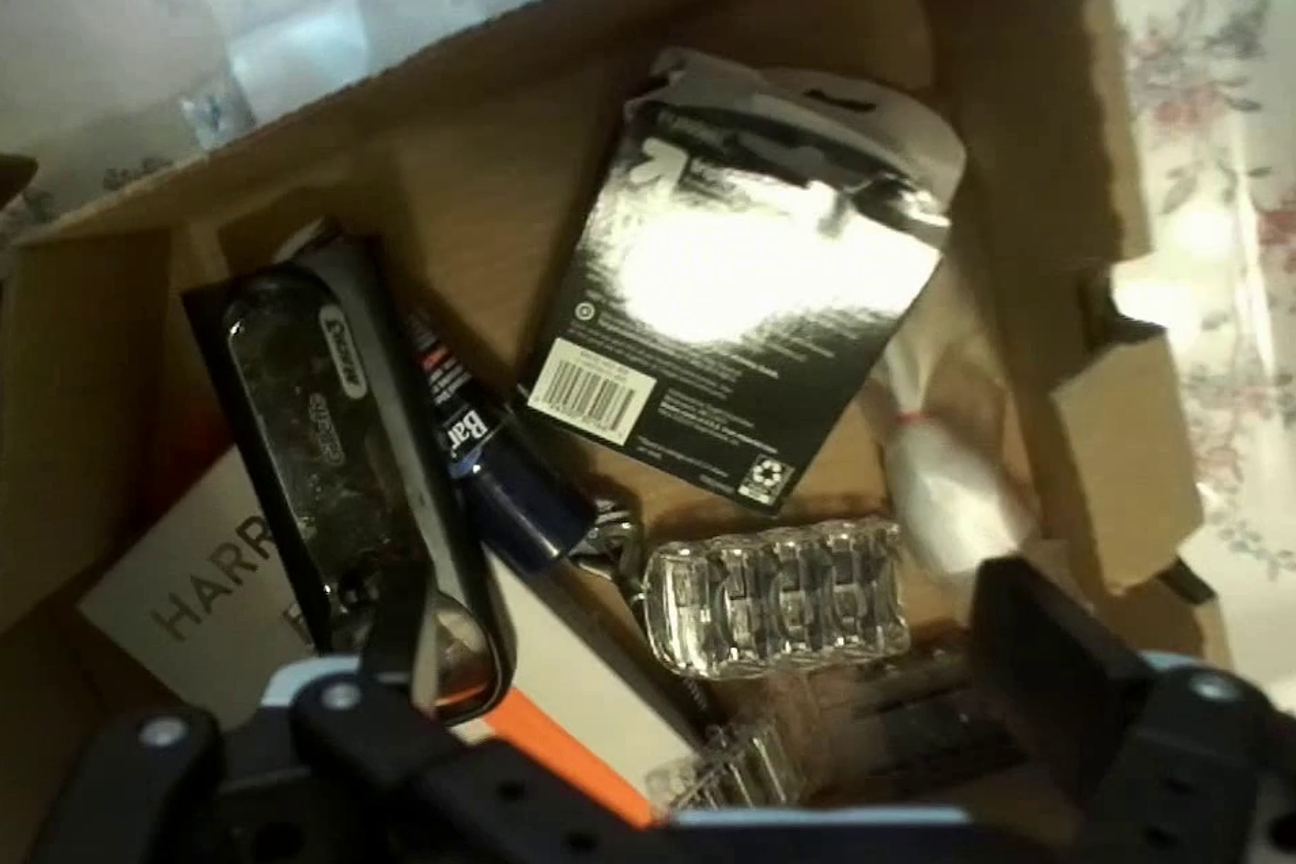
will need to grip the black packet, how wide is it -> 9 cm.
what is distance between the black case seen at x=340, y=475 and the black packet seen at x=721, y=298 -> 12 cm.
